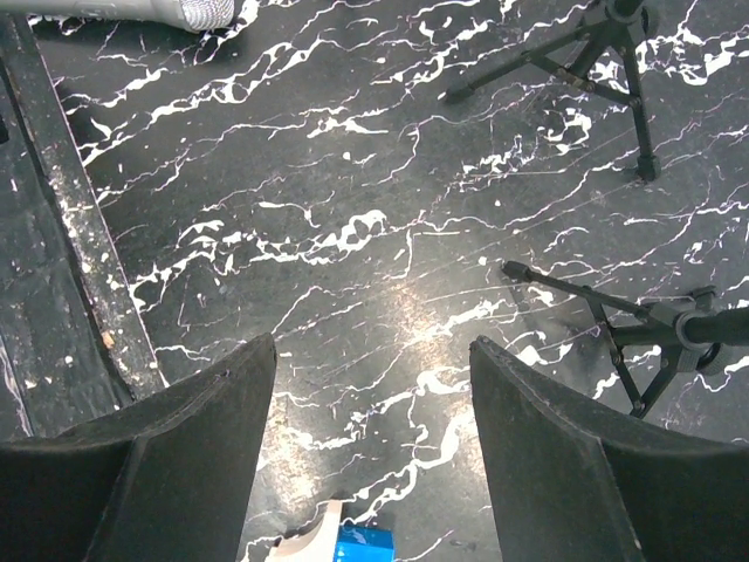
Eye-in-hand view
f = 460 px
Q1. Looking at a transparency of this image from its reverse side, is the stubby black barrel located at (727, 328) to the left or right?
A1. left

Q2. To push the stubby black barrel located at (727, 328) toward the gripper, which side of it should your hand go on, right or left, as seen from the camera?
A2. right

